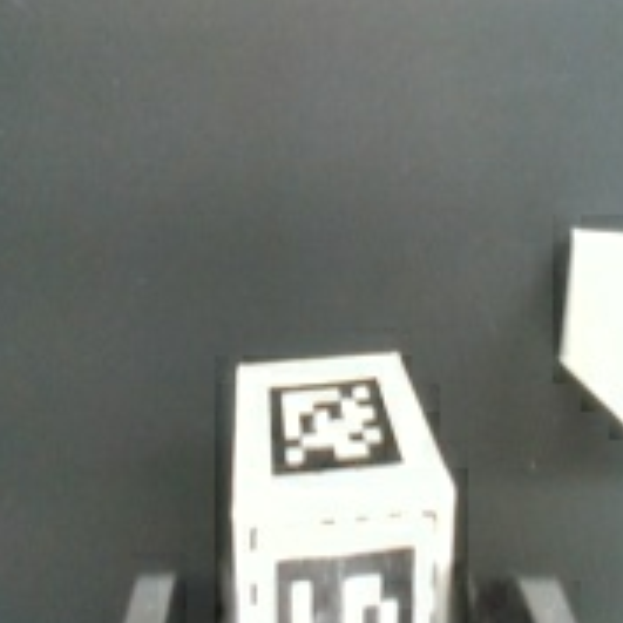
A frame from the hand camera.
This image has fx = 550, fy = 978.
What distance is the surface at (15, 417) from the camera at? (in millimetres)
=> About 139 mm from the camera.
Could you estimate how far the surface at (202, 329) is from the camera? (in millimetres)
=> The surface at (202, 329) sits about 141 mm away.
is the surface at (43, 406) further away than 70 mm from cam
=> Yes.
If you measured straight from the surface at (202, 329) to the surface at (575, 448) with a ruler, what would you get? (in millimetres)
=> Straight line: 105 mm.
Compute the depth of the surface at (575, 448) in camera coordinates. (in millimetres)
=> 157 mm, roughly.
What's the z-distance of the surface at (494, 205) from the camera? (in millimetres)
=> Somewhere near 145 mm.
